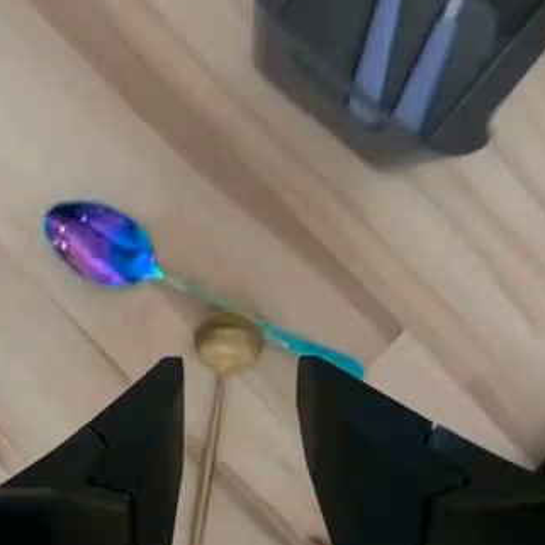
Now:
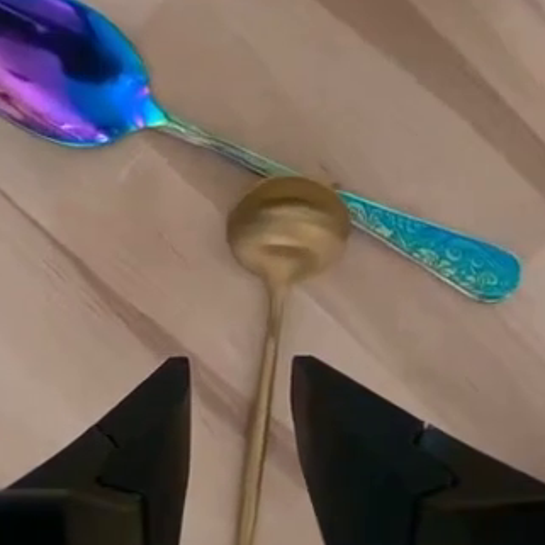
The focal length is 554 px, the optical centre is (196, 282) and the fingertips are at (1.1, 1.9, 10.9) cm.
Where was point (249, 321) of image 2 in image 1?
[205, 395]
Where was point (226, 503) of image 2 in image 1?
[185, 517]
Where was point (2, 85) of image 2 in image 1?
[78, 255]
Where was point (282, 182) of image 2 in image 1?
[226, 315]
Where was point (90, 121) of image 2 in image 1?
[121, 275]
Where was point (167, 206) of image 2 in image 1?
[160, 325]
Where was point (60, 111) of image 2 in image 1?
[105, 269]
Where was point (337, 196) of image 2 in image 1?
[256, 324]
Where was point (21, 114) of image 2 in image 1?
[85, 270]
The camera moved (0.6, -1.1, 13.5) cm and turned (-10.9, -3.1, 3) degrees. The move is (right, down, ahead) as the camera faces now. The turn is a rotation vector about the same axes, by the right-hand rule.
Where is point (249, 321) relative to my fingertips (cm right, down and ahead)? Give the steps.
Same point in image 1: (205, 395)
Lens distortion: small
With the camera's turn undone = (205, 395) rotated by (10.9, 3.1, -3) degrees = (238, 287)
Parallax in y = 287 - 321 = -34 px
Pixels from centre = 287 - 282 = 5 px
Depth = (focal length · move down - pixels from centre · move ahead) / parallax = (554 · (-1.1) - 5 · 13.5) / (-34) = (-609.4 - 67.5) / (-34) = -676.9 / (-34) = 19.9 cm
Right of the camera = (x - centre x) · depth / focal length = (249 - 196) · 19.9 / 554 = 1.9 cm
Down from the camera = (y - centre y) · depth / focal length = (321 - 282) · 19.9 / 554 = 1.4 cm
Offset = (right, down, depth) - fingertips = (1.9, 1.4, 19.9) - (1.1, 1.9, 10.9) = (0.8, -0.5, 9.0) cm
Between the fingers? no
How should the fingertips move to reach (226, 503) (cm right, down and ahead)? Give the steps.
Same point in image 1: (185, 517)
Lens distortion: small
With the camera's turn undone = (185, 517) rotated by (10.9, 3.1, -3) degrees = (224, 400)
Parallax in y = 400 - 503 = -103 px
Pixels from centre = 400 - 282 = 118 px
Depth = (focal length · move down - pixels from centre · move ahead) / parallax = (554 · (-1.1) - 118 · 13.5) / (-103) = (-609.4 - 1593) / (-103) = -2202.4 / (-103) = 21.4 cm
Right of the camera = (x - centre x) · depth / focal length = (226 - 196) · 21.4 / 554 = 1.2 cm
Down from the camera = (y - centre y) · depth / focal length = (503 - 282) · 21.4 / 554 = 8.5 cm
Offset = (right, down, depth) - fingertips = (1.2, 8.5, 21.4) - (1.1, 1.9, 10.9) = (0.1, 6.6, 10.5) cm
Between the fingers? no
